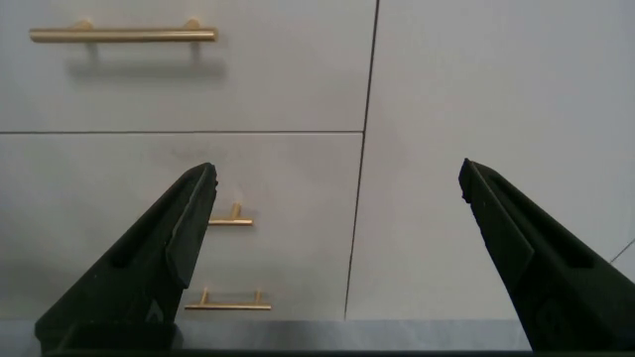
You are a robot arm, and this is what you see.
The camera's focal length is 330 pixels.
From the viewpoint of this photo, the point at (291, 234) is 0.450 m away.
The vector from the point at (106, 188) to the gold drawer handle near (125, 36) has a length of 0.213 m.
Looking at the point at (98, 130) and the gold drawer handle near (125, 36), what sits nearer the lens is the gold drawer handle near (125, 36).
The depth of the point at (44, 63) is 0.294 m.
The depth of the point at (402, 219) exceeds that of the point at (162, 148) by 0.079 m.
